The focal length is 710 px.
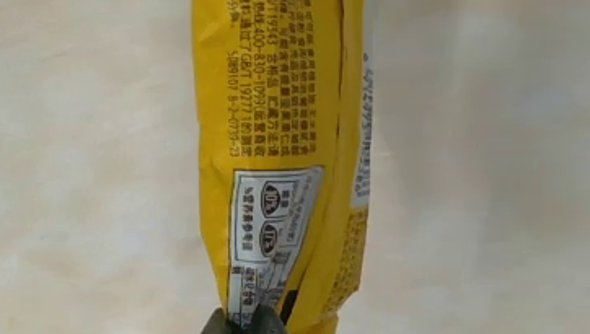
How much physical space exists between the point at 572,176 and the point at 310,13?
120 millimetres

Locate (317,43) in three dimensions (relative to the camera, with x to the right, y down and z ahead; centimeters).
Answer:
(0.4, -2.2, 12.8)

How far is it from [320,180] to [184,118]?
0.12 metres

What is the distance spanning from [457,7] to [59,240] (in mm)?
176

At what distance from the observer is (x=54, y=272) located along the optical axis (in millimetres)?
287

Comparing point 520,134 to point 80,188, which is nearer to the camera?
point 520,134

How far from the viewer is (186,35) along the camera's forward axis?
237 mm

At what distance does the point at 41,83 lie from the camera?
0.855 feet

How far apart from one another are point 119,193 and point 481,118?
5.27 inches

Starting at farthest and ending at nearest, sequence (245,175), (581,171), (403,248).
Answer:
(403,248) → (581,171) → (245,175)

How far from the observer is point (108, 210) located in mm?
269

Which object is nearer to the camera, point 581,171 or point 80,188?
point 581,171

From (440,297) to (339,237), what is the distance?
0.357 ft

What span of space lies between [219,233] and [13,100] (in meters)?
0.17

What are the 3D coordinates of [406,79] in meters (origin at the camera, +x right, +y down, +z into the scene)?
(0.034, -0.026, 0.218)

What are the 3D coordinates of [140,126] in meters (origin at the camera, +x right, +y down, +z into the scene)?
(-0.056, -0.014, 0.253)

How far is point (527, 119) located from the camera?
21.1 cm

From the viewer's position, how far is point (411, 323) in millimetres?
243

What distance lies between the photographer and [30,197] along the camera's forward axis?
0.915 feet

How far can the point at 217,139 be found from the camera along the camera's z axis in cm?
12.8

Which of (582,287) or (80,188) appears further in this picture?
(80,188)

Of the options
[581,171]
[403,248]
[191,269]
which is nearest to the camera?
[581,171]

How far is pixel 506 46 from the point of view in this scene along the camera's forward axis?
0.21 metres
